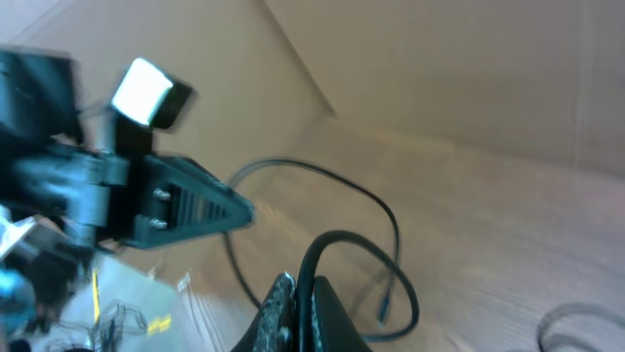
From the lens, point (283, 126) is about 1.054 meters away.
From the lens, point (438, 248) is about 0.617 meters away.
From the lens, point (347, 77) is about 0.860 meters away.
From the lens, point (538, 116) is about 0.543 meters away.
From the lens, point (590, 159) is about 0.538 meters away.
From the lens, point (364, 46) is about 0.711 meters away.
